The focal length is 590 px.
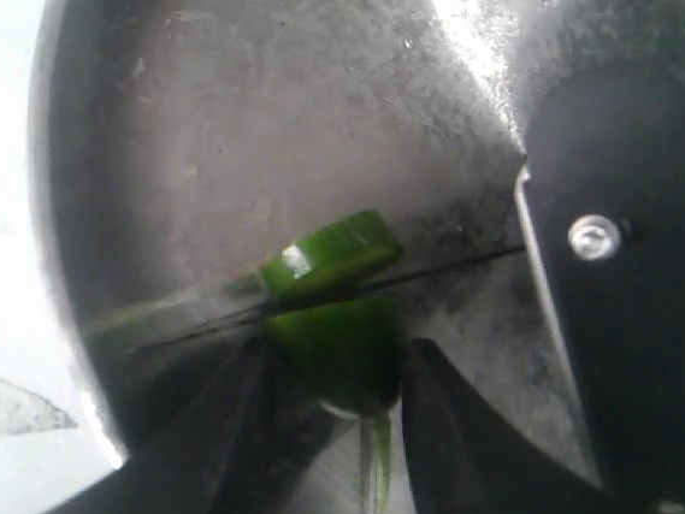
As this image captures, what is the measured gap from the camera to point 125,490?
0.228ft

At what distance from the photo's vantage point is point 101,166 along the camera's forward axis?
12.5cm

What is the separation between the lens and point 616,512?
65 millimetres

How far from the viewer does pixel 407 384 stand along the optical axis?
0.109 meters

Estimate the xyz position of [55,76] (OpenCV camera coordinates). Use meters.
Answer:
(-0.061, -0.038, 0.124)

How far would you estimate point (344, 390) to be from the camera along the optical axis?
0.115 m

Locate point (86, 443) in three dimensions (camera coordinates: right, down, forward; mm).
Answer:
(-49, 35, 116)

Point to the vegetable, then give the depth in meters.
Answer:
(354, 347), 0.114 meters

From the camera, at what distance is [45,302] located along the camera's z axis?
11.7 centimetres

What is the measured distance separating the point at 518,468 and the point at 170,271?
3.16 inches

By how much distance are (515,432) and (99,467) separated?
3.09 inches

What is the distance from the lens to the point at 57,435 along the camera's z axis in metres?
0.115

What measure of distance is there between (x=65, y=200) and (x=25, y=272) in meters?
0.016

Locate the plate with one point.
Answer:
[251,106]

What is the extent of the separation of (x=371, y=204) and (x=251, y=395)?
6.0cm

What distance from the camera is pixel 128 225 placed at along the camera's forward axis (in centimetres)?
12.5

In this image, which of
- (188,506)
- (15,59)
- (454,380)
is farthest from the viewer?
(15,59)

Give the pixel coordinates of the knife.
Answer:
(455, 265)

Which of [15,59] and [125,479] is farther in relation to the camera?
[15,59]
